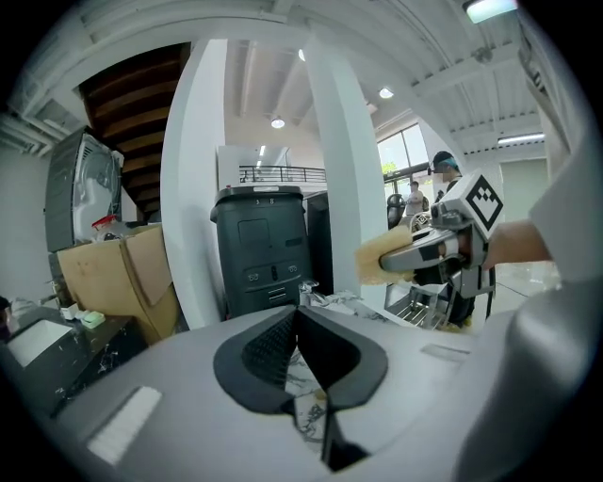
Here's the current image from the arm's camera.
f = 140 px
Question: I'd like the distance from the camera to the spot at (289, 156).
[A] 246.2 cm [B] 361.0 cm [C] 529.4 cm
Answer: C

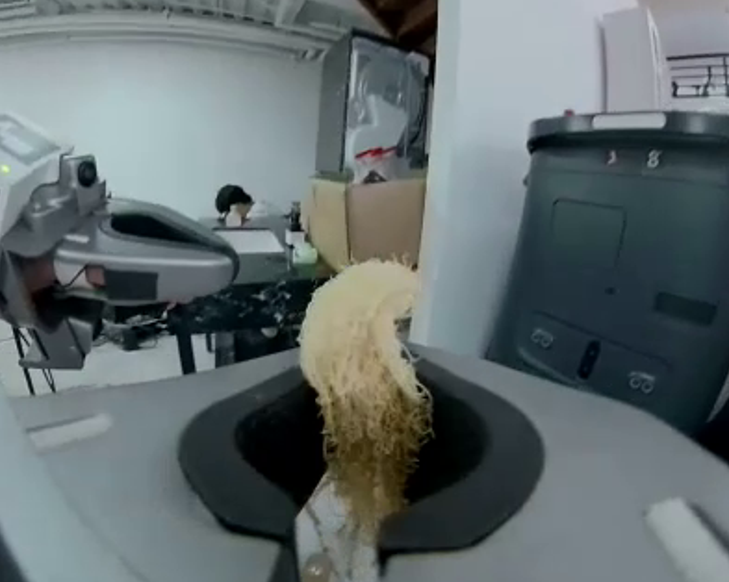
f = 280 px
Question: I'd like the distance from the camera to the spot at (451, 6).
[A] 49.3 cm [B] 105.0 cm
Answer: A

